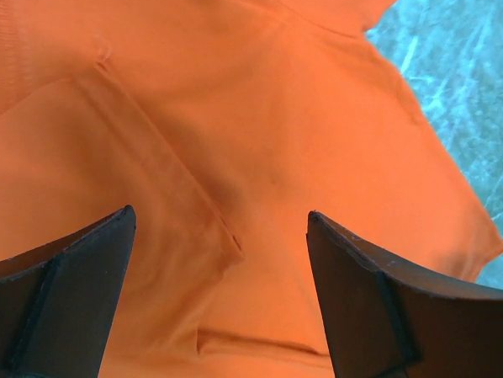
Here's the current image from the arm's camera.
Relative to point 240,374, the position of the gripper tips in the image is higher.
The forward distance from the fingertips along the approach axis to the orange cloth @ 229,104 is 8.6 cm.
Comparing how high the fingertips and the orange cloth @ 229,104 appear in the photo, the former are lower.
